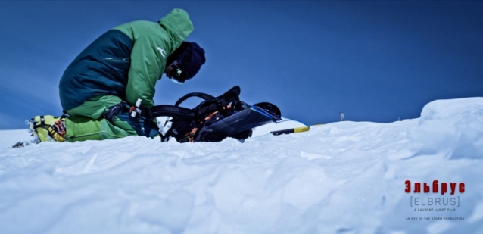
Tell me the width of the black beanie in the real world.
Approx. 0.20 m
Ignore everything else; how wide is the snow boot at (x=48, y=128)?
Approx. 0.12 m
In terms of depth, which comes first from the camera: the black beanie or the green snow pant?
The green snow pant
